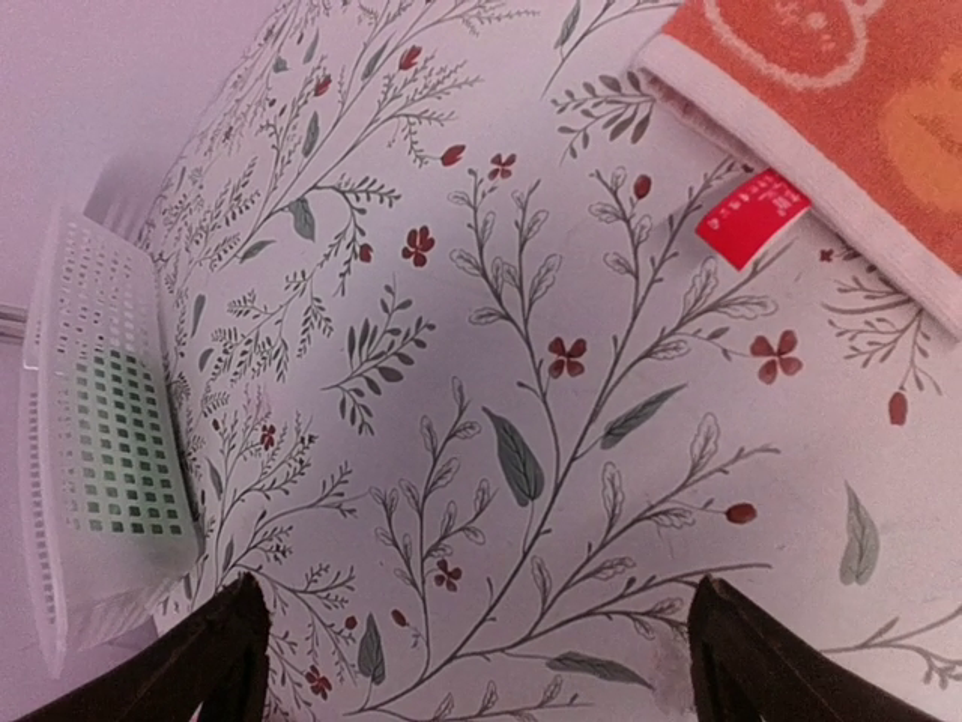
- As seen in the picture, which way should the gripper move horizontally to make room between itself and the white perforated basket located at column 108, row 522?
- right
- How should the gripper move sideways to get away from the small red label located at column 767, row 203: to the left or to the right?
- left
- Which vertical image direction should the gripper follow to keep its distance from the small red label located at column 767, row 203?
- down
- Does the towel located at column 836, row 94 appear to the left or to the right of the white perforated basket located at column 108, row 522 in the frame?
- right
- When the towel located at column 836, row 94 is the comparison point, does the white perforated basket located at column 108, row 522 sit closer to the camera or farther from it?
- farther
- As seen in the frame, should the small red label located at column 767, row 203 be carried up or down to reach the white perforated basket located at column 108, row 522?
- down
